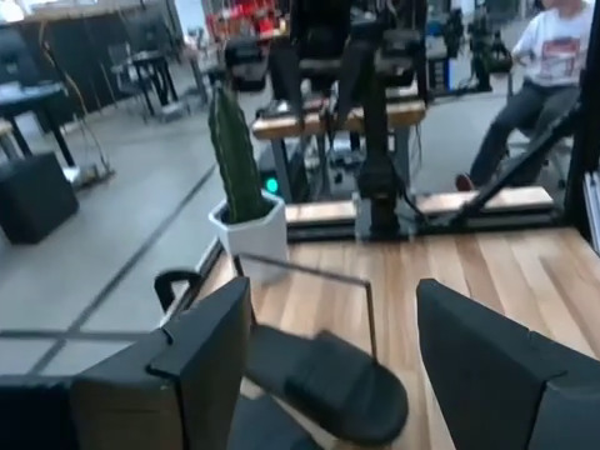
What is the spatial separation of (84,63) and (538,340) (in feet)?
19.316

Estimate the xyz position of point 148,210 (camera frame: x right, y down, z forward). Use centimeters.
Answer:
(-130.8, -12.3, 349.4)

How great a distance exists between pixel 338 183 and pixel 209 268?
2031 mm

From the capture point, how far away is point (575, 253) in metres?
0.722

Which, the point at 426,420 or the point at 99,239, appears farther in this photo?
the point at 99,239

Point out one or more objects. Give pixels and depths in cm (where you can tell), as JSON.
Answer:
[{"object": "seated person", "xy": [550, 50]}, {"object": "slides", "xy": [325, 383], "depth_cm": 44.9}]

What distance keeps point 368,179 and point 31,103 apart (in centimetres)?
398.7

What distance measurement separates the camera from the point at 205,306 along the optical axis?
85 mm

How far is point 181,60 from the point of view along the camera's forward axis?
5881mm

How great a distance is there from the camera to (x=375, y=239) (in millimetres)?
856

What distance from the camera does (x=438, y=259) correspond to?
2.553 ft

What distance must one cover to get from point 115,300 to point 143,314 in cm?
27.3

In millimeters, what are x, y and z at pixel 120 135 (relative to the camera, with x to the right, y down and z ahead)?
(-2545, -1268, 5751)

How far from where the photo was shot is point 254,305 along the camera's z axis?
2.459 feet

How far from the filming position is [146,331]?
2105 millimetres

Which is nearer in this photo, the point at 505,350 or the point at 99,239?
the point at 505,350

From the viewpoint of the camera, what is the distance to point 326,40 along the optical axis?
1.212 feet

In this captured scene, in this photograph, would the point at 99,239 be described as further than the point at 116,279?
Yes
